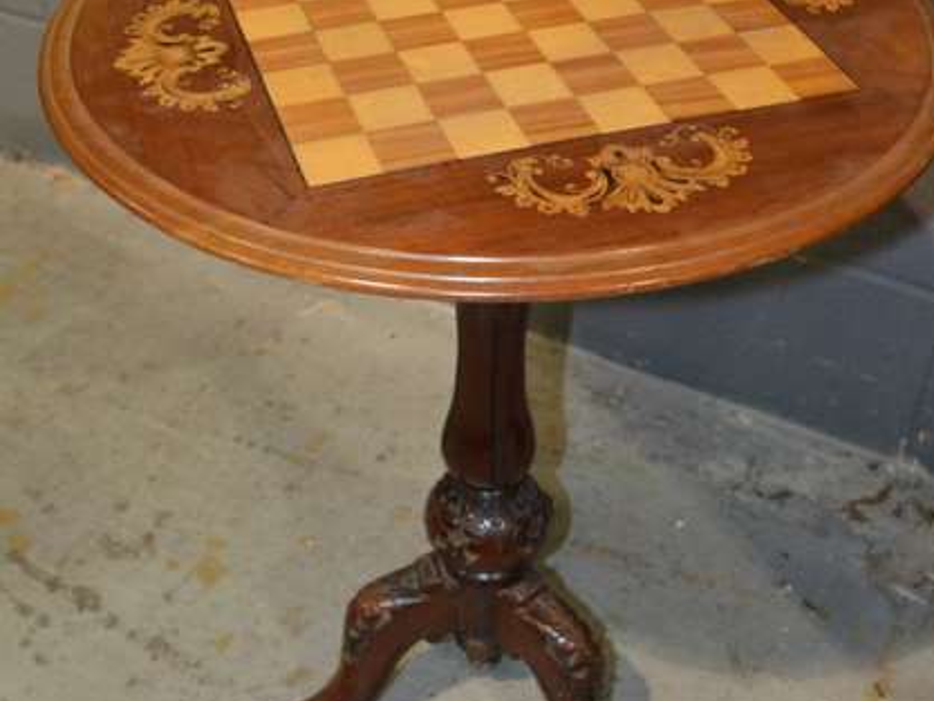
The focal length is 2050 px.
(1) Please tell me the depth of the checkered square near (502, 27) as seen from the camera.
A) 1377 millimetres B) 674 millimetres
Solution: A
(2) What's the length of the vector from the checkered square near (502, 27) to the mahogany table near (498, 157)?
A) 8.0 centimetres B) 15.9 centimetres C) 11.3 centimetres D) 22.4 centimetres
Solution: B
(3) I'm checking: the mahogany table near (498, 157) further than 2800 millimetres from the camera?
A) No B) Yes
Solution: A
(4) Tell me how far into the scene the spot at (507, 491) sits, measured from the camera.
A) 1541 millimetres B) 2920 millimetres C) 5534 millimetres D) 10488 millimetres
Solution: A
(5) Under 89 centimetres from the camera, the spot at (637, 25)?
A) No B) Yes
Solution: A
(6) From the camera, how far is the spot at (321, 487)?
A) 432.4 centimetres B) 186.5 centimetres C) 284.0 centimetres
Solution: B
